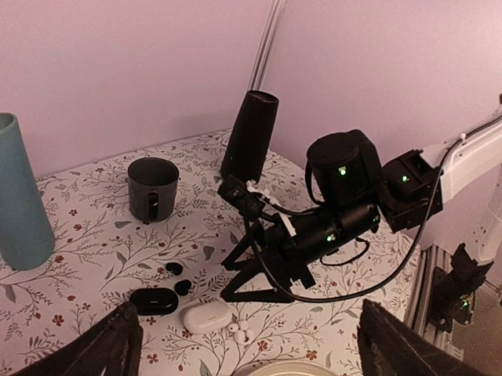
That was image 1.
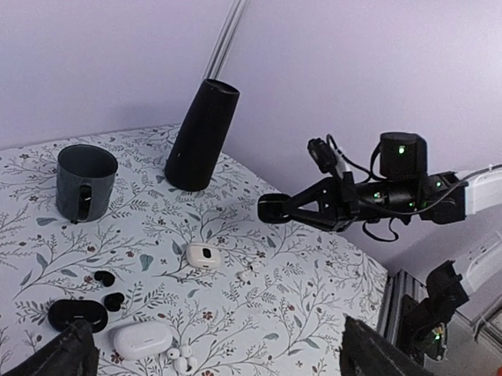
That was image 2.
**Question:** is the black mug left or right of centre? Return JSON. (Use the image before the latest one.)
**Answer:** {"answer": "left"}

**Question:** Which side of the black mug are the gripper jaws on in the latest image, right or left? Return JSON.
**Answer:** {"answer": "right"}

